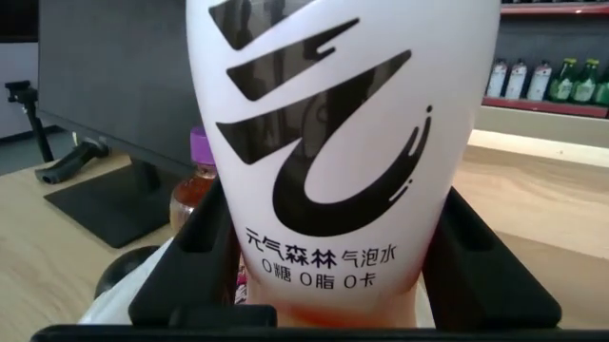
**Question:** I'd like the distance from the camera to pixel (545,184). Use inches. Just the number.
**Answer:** 16.1

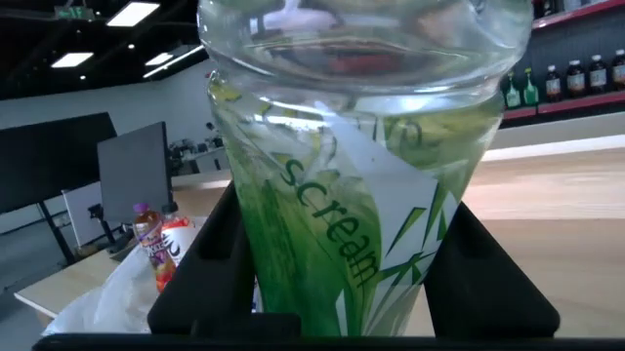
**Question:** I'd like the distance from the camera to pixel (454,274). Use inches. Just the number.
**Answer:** 3.0

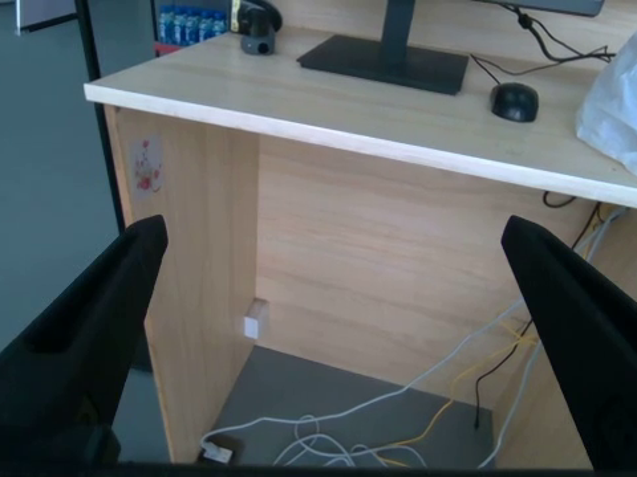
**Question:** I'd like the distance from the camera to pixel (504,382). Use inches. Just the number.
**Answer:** 45.7

